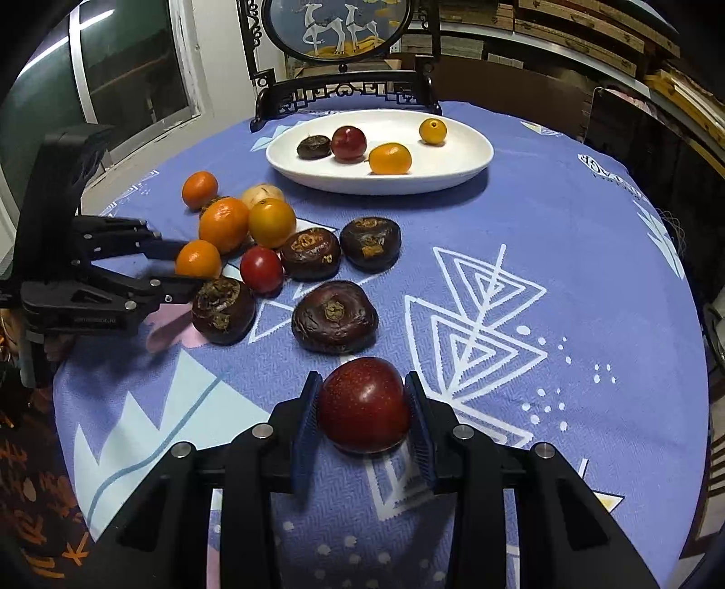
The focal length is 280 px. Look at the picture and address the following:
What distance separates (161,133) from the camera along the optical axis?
0.888m

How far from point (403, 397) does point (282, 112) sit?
0.644 meters

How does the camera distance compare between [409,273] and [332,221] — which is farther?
[332,221]

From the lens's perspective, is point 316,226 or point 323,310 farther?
point 316,226

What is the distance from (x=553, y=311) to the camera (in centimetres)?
15.1

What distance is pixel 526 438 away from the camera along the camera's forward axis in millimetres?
107

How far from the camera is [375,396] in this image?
0.095m

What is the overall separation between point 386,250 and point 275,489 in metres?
0.144

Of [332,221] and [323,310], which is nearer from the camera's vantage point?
[323,310]

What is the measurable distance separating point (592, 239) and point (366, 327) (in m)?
0.229

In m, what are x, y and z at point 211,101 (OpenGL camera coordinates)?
(-0.775, 1.051, -0.958)

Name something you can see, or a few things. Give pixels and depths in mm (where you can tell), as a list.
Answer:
- dark red plum (363, 404): 94 mm
- window (127, 76)
- round painted screen (340, 27)

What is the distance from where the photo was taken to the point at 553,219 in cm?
21.0

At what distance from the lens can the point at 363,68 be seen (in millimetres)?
439

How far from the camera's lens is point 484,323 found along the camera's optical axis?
15.1cm

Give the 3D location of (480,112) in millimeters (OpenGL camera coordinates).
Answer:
(261, 442, -474)

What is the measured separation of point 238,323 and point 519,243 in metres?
0.207

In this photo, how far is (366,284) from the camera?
0.175 metres
